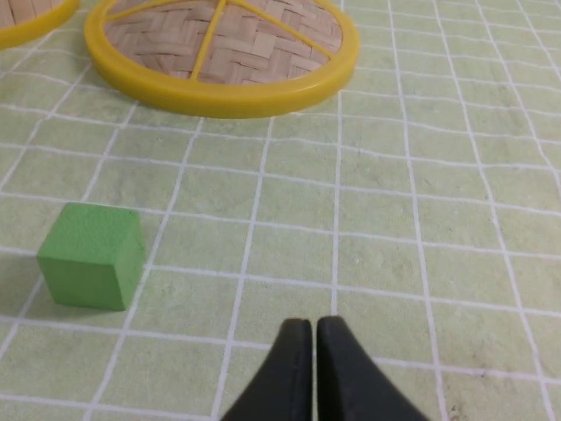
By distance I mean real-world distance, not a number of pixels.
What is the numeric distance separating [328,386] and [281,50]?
0.34 m

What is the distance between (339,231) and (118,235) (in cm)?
12.1

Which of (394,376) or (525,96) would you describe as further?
(525,96)

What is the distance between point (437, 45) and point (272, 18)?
0.16 m

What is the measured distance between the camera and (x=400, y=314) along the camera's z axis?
0.848 feet

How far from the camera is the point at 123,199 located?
0.30 metres

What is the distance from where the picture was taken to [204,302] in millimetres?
255

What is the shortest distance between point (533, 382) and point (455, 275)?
0.06m

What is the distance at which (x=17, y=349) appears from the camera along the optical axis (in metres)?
0.23

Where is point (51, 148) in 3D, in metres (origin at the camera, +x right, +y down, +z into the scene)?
(-0.141, -0.038, 0.330)

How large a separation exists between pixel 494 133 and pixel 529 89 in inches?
3.29

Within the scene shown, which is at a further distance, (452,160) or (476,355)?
(452,160)

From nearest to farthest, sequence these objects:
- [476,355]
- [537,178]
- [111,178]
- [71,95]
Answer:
[476,355]
[111,178]
[537,178]
[71,95]

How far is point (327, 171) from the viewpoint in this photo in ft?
1.10

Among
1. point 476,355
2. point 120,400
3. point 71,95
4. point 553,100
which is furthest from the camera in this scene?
point 553,100

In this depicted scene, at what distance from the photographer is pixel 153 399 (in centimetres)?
21.8

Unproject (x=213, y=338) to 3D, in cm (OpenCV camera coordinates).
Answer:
(-3.1, 5.8, 24.1)

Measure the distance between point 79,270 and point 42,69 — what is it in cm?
22.9

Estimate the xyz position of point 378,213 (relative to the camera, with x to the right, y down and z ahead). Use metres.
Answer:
(0.058, 0.002, 0.312)

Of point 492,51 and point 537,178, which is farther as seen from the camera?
point 492,51

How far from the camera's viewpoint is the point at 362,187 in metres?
0.33

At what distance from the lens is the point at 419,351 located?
0.24 metres

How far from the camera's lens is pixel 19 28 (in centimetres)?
42.0
